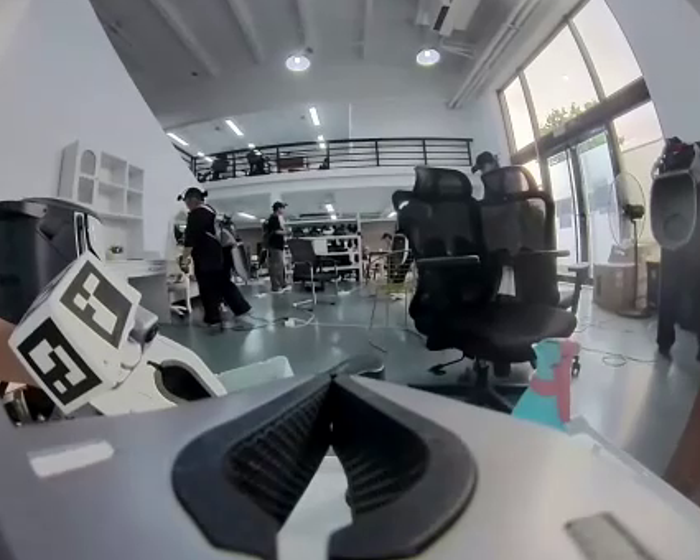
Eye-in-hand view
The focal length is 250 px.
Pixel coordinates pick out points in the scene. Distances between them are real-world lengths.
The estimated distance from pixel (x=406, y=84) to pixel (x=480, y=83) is 175.9cm.
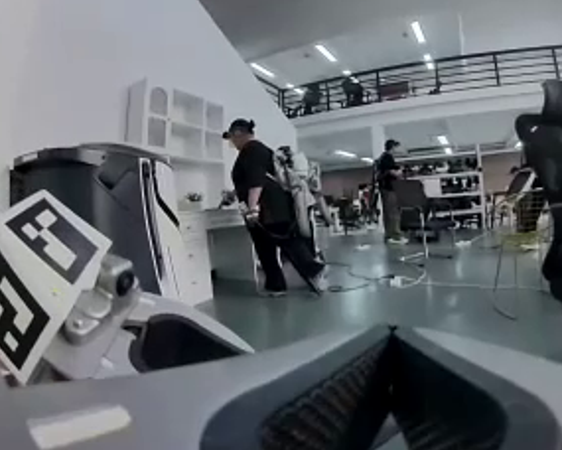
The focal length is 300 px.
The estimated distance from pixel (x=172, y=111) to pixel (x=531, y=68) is 578.5cm.
